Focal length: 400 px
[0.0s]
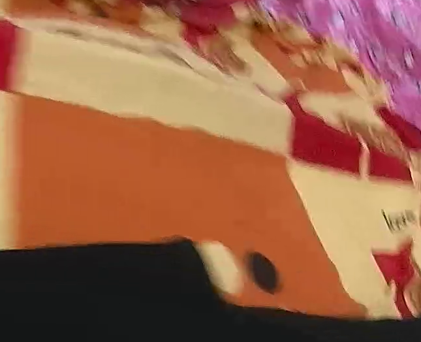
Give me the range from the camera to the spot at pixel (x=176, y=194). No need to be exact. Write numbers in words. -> Ten inches
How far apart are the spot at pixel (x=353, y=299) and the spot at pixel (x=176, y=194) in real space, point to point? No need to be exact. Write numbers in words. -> Six inches
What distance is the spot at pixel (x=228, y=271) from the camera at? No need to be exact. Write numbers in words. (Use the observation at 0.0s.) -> Ten inches
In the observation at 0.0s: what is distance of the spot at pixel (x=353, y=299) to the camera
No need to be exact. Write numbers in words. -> Twelve inches
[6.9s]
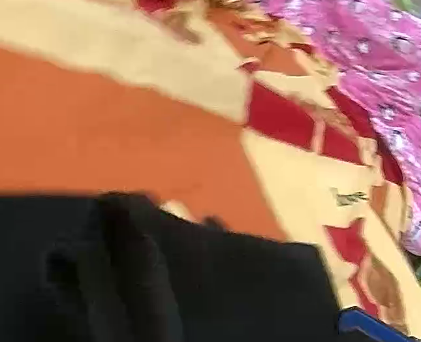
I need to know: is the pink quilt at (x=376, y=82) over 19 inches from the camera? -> Yes
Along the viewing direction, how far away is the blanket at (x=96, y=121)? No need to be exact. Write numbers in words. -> Nine inches
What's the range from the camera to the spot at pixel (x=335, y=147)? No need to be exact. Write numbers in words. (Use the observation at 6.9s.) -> Twenty inches
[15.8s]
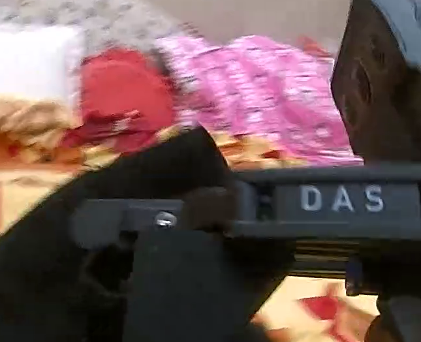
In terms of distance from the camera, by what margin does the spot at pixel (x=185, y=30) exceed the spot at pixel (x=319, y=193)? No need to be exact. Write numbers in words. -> Forty-five inches
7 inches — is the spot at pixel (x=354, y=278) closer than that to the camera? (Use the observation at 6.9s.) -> No
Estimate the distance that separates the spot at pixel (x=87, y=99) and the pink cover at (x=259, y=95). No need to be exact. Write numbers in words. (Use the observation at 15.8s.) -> Twenty-five inches
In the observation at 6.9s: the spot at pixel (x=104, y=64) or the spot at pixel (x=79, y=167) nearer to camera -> The spot at pixel (x=79, y=167)
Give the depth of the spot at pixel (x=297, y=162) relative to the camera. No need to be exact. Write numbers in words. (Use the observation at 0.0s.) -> Fifteen inches
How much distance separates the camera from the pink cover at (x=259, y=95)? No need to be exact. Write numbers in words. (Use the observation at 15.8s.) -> Fifty-four inches
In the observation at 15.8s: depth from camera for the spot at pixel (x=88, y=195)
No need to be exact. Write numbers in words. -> Six inches
